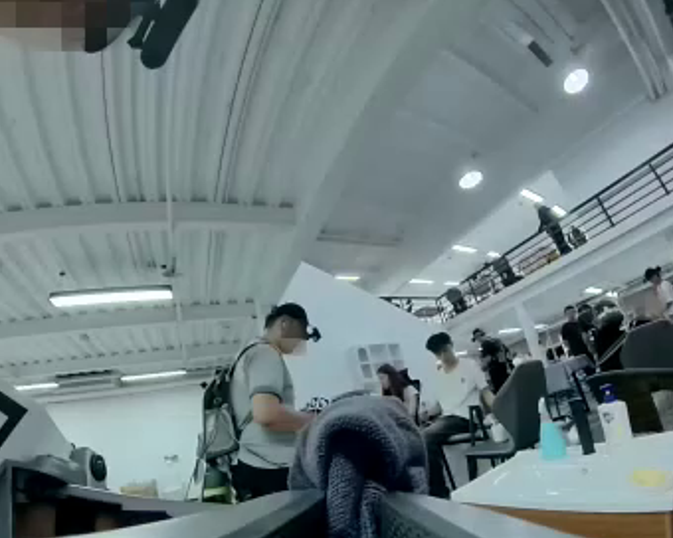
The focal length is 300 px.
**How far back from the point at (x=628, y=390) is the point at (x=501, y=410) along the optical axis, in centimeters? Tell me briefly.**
Estimated 49 centimeters.

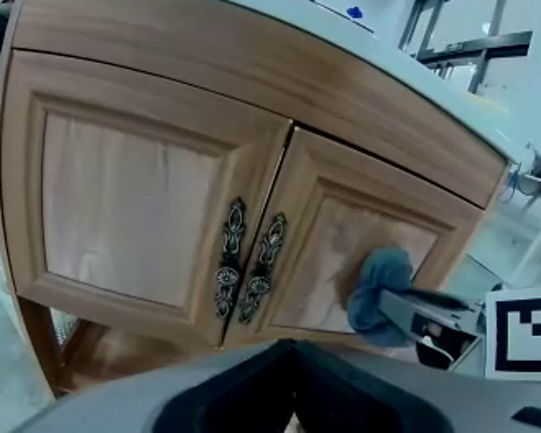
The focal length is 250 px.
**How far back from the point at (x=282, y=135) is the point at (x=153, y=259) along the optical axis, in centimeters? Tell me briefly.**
Estimated 4 centimeters.

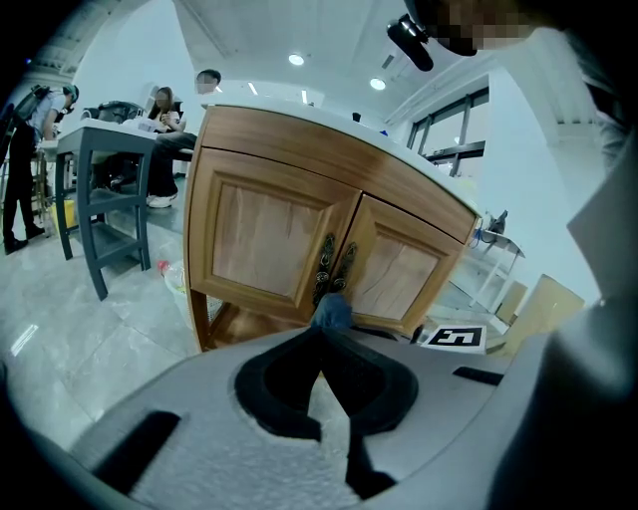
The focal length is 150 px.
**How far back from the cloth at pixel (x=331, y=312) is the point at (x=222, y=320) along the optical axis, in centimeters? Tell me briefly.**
Estimated 27 centimeters.

